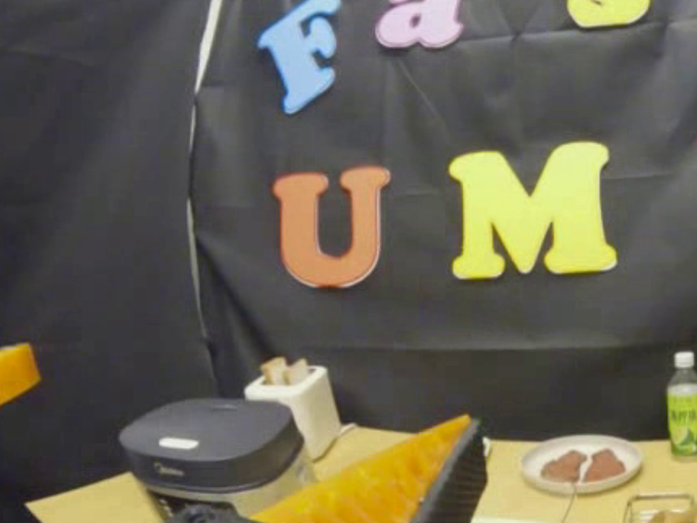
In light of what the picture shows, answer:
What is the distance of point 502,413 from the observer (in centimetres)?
104.1

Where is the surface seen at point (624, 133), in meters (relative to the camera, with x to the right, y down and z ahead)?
(0.560, -0.307, 0.933)

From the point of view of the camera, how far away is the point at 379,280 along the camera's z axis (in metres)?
1.19

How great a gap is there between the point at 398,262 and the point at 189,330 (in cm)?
60.6

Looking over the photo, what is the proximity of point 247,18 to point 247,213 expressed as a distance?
0.68m

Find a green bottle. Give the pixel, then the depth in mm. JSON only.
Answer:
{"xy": [684, 405], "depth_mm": 657}

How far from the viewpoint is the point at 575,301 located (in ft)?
3.18

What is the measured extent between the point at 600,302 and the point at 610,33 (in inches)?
27.35

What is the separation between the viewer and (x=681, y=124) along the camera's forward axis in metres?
0.85

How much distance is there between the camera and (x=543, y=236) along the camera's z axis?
1.01 m

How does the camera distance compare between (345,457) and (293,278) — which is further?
(293,278)

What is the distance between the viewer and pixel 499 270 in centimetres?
106.3

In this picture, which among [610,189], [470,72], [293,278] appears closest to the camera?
[610,189]

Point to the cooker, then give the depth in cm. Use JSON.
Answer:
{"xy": [213, 453], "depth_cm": 59.5}

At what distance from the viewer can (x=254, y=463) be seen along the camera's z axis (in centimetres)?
59.8

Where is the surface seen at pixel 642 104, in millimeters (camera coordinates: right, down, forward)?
(597, -383, 912)

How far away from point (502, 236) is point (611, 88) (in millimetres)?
442

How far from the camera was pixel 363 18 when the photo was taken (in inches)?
50.07

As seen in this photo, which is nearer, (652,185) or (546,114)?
(652,185)
